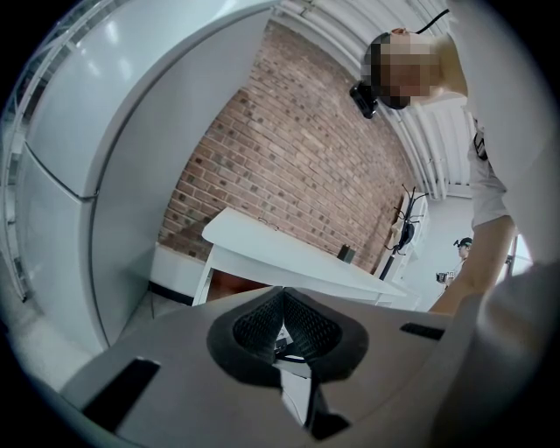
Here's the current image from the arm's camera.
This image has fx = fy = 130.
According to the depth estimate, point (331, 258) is 32.1 inches from the camera.
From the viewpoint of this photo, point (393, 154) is 49.8 inches away.
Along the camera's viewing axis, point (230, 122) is 25.7 inches out.
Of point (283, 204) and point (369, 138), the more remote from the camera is point (369, 138).
